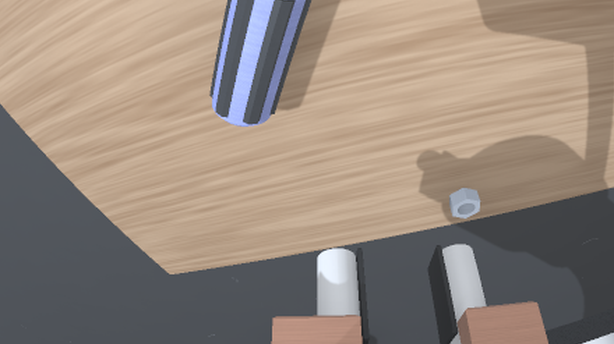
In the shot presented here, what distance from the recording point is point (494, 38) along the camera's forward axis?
0.146m

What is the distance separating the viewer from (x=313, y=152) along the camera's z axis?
0.195 meters

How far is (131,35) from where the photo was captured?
0.146 metres

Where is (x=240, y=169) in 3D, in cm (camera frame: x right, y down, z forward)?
(-3.3, -0.2, 20.3)

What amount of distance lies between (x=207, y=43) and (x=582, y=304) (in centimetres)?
44.1

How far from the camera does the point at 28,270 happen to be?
0.294 m

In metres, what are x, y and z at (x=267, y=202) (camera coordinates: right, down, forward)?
(-0.022, 0.017, 0.222)

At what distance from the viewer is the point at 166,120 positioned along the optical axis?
17.9cm

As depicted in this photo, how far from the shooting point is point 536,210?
23.1cm

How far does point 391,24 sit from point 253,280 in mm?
212

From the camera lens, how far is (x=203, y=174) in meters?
0.205

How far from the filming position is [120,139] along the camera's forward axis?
0.612ft

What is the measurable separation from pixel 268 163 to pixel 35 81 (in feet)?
0.402

